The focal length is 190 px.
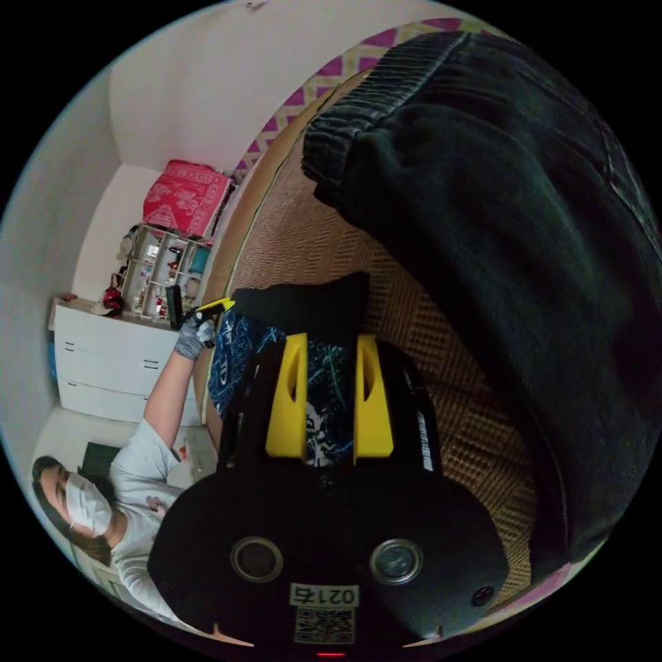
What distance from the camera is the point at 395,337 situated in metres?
0.15

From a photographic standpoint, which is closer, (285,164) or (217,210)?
(285,164)

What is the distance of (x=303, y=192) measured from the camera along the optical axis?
0.36m

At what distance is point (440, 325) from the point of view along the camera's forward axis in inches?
5.05

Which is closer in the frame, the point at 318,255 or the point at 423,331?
the point at 423,331

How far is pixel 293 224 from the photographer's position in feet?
1.15

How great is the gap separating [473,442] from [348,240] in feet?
0.77

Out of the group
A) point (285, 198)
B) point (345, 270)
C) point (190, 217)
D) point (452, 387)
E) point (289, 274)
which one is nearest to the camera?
point (452, 387)

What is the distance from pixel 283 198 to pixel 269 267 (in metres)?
0.23

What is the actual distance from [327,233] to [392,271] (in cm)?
13.9

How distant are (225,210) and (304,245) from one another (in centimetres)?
275.2

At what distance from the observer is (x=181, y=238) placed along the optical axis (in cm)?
206.2

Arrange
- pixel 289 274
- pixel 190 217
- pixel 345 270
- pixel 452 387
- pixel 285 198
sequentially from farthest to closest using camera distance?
pixel 190 217, pixel 285 198, pixel 289 274, pixel 345 270, pixel 452 387

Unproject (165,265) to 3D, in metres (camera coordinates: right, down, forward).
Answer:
(-2.397, -1.032, 2.072)

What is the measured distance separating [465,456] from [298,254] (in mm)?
337

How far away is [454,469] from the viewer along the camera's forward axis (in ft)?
0.32

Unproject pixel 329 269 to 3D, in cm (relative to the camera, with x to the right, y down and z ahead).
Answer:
(-0.4, -8.6, 23.7)

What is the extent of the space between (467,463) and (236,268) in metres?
0.75

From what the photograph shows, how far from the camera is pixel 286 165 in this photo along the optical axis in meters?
0.55

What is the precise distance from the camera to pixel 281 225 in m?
0.40

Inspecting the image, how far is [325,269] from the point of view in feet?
0.80

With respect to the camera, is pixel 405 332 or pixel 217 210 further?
pixel 217 210

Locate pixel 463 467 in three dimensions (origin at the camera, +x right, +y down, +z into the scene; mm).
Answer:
(87, 86, 95)
